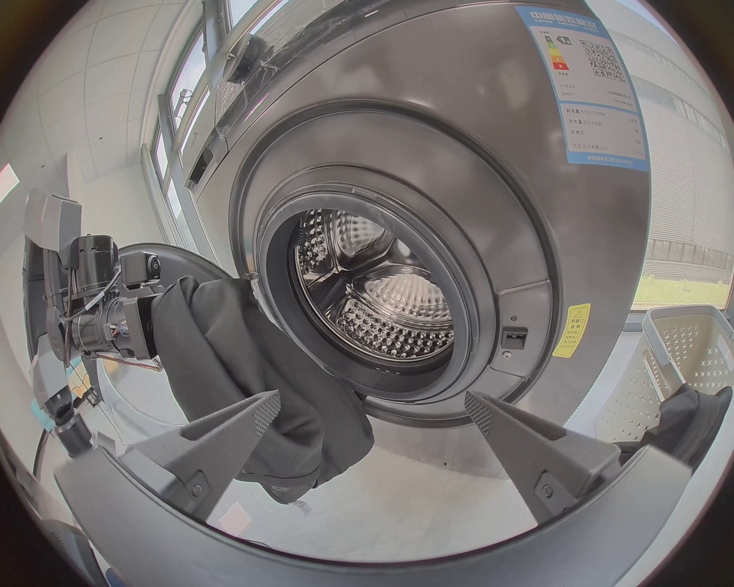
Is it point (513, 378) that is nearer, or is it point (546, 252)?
point (546, 252)

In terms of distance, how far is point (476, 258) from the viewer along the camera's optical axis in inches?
5.37

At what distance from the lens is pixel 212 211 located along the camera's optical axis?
0.888ft

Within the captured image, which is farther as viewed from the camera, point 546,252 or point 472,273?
point 472,273

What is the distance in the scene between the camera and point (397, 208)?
5.62 inches

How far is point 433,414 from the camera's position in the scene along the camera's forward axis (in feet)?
0.848

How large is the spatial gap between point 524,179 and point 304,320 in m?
0.378

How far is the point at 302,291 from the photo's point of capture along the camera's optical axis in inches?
15.08

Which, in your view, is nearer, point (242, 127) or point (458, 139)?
point (458, 139)

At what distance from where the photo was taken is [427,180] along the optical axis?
0.123 metres

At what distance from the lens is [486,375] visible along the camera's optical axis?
18.1 centimetres

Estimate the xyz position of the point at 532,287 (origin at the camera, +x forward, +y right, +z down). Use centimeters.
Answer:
(11.9, 12.1, -0.3)

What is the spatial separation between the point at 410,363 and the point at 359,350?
0.110 meters

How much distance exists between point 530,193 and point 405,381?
0.952ft

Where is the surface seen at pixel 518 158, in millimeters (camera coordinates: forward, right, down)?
(83, 87, -77)

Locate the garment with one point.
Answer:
(252, 367)

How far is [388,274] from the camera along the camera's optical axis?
1.756 ft

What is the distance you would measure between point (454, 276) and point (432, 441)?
330 millimetres
